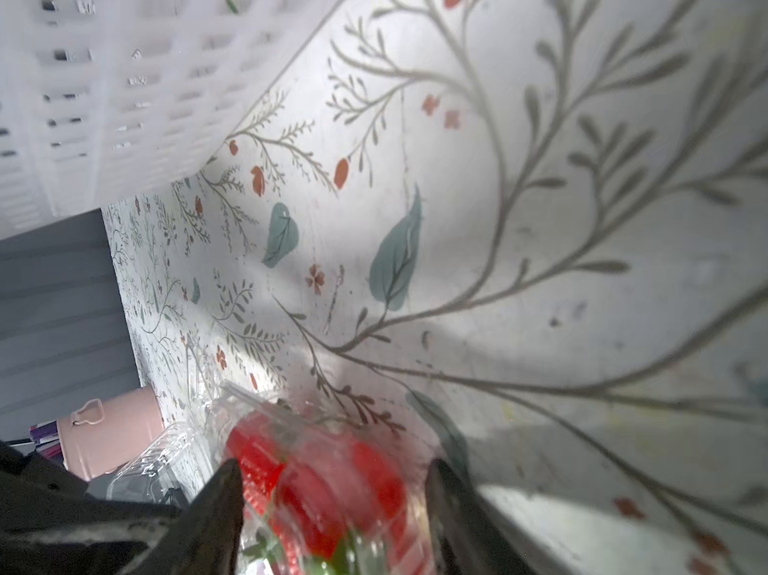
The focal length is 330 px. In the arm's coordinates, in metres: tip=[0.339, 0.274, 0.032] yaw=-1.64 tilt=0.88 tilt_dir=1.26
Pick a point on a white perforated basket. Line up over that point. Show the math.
White perforated basket: pixel (51, 107)
Where the gripper would land: (338, 478)
Offset right in the picture: about -0.048 m
Offset up in the picture: about 0.091 m
Picture right, in the arm's axes = (cos(yaw), sin(yaw)) = (cos(-1.64), sin(-1.64)) = (-0.069, -0.998)
Picture up, in the arm's axes = (-sin(yaw), cos(yaw)) = (0.998, -0.069)
Move = offset right * picture right + offset up * picture up = -0.048 * (-0.069, -0.998) + 0.091 * (0.998, -0.069) = (0.094, 0.042) m
Target = tip + move = (0.339, 0.274) + (0.094, 0.042) = (0.433, 0.316) m
Distance to move = sqrt(0.094^2 + 0.042^2) = 0.103 m
Lined up to begin with (within 0.02 m)? 0.103 >= 0.02, so no
